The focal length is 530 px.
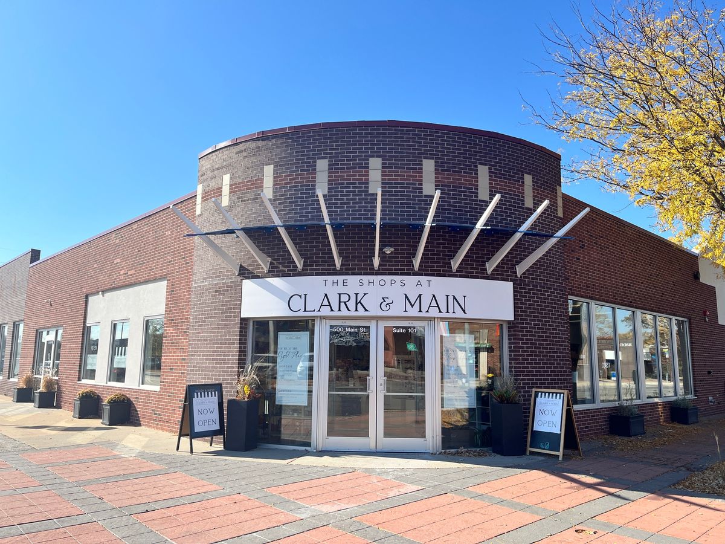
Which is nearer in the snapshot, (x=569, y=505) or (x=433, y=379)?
(x=569, y=505)

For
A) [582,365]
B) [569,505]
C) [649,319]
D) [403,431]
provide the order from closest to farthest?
1. [569,505]
2. [403,431]
3. [582,365]
4. [649,319]

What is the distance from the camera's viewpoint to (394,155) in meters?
9.98

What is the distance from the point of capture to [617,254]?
529 inches

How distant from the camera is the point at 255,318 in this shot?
10.1 m

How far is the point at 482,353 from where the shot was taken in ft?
32.3

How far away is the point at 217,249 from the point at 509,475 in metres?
6.45

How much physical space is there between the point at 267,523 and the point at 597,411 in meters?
8.87

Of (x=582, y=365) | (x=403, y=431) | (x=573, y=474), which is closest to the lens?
(x=573, y=474)

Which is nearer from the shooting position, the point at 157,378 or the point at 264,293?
the point at 264,293

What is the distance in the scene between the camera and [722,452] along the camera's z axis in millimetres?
10102

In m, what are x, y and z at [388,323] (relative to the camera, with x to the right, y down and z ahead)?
(0.46, 0.92, 9.52)

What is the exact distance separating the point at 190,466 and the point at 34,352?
48.7ft

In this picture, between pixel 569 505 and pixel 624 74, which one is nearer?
pixel 569 505

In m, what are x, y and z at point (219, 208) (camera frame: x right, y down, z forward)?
(-2.49, -1.10, 9.23)

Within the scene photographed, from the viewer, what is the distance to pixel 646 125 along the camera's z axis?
965cm

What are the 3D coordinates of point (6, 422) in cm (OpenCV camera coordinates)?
(-892, 377, 1327)

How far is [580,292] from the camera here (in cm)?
1181

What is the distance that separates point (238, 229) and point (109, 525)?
18.1ft

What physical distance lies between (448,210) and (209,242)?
14.9 ft

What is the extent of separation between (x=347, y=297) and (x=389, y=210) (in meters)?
1.80

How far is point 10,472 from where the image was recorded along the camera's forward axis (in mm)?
7520

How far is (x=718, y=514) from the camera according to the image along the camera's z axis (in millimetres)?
5961
